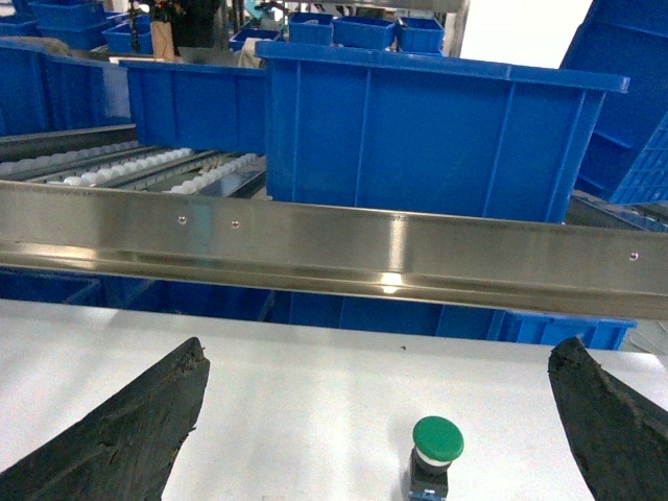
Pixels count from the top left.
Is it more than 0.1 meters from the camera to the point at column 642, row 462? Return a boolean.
False
